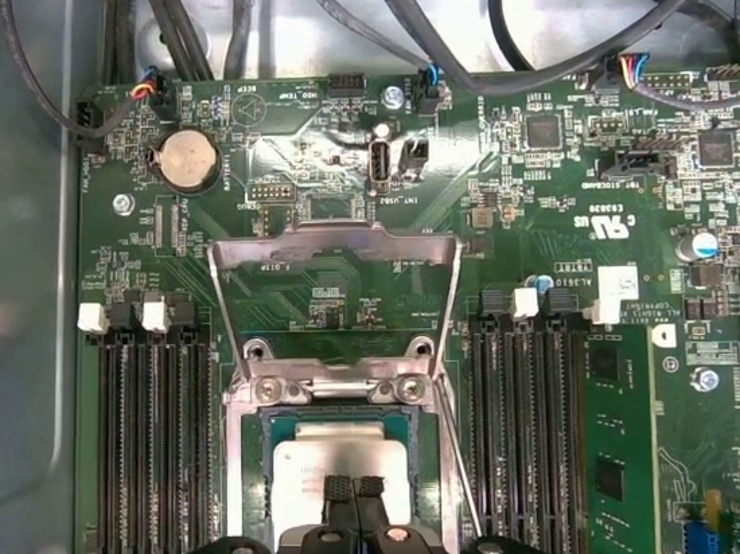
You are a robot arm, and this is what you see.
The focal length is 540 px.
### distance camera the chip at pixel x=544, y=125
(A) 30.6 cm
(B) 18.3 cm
B

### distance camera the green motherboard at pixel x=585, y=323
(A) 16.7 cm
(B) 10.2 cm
A

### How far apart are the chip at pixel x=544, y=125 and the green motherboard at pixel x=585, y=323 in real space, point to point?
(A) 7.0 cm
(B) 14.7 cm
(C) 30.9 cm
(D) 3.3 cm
A

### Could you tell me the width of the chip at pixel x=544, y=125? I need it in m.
0.012 m

